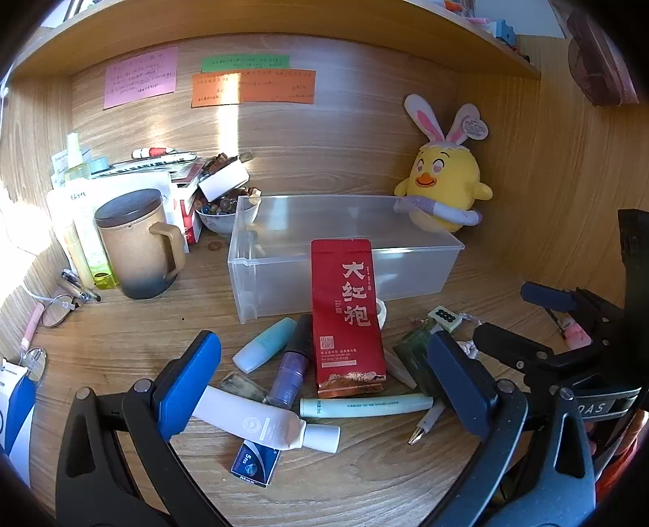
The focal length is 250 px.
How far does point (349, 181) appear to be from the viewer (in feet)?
1.500

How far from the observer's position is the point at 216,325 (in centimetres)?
23.5

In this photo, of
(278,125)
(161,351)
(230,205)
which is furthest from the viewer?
(278,125)

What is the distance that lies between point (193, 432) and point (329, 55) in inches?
20.49

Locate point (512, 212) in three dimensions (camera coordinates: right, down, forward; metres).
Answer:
(0.336, -0.091, 0.343)

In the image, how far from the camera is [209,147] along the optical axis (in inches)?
14.22

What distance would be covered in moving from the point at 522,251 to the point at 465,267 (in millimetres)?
122

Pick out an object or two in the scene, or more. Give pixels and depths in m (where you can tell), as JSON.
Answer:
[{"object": "lidded brown mug", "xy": [138, 243], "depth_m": 0.214}, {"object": "clear plastic bin", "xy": [277, 287]}, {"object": "mint pen", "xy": [365, 406], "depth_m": 0.164}, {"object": "yellow plush chick", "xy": [444, 183], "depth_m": 0.360}, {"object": "white tube", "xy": [260, 422], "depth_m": 0.144}, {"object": "red tea pouch", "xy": [347, 316], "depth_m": 0.189}]

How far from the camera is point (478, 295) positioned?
30.0 cm

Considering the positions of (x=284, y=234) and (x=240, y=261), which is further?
(x=284, y=234)

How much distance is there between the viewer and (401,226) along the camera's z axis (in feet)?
1.270

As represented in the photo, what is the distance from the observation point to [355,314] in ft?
0.623

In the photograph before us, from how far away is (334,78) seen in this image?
1.112 ft

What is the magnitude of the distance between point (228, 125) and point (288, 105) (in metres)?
0.106

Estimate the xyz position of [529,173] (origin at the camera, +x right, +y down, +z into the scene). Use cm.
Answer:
(34.5, -15.0, 29.1)

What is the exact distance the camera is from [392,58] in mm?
327

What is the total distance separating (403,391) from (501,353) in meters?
0.113
